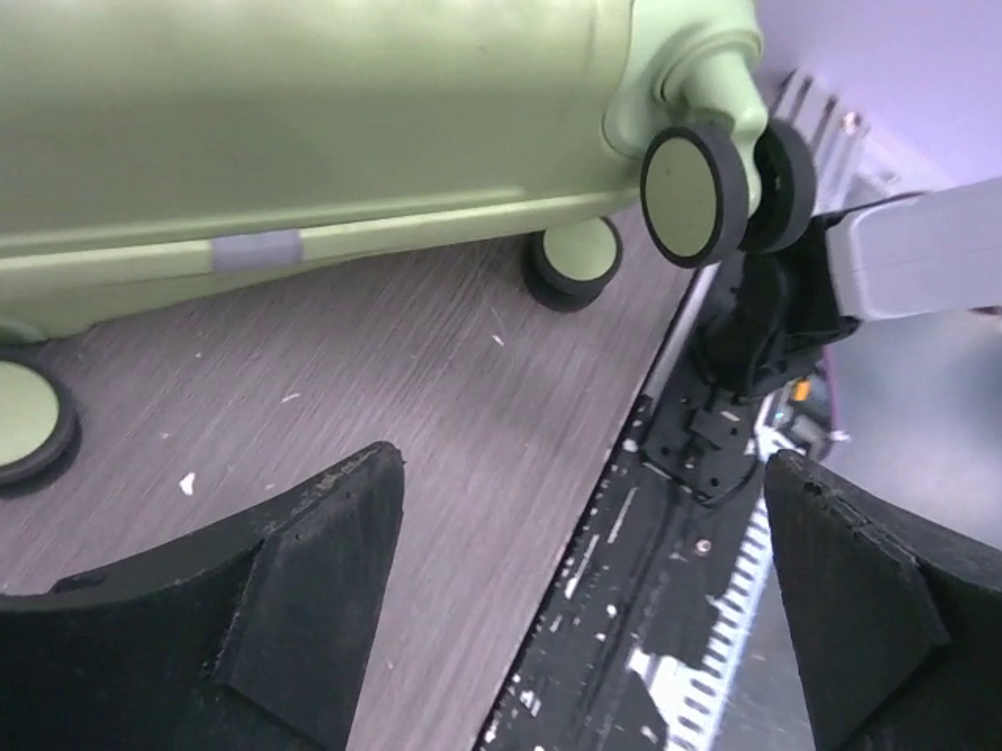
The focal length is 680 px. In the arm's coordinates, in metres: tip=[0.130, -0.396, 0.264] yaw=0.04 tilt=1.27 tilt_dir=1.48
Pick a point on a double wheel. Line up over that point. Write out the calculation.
Double wheel: at (5, 431)
Spot straight below the gripper: (415, 570)
Error right in the picture ≈ -0.177 m
Error up in the picture ≈ 0.044 m
Picture right, in the arm's axes = (cos(yaw), sin(yaw)) = (cos(0.04), sin(0.04)) = (0.999, 0.040)
Picture up, in the arm's axes = (-sin(yaw), cos(yaw)) = (-0.040, 0.999)
Move = error right * picture right + error up * picture up = -0.177 * (0.999, 0.040) + 0.044 * (-0.040, 0.999) = (-0.179, 0.037) m
Goal = tip + move = (0.130, -0.396) + (-0.179, 0.037) = (-0.049, -0.359) m
Length of the move = sqrt((-0.179)^2 + 0.037^2) = 0.183 m
Lined up to begin with (within 0.02 m)? 0.183 >= 0.02, so no
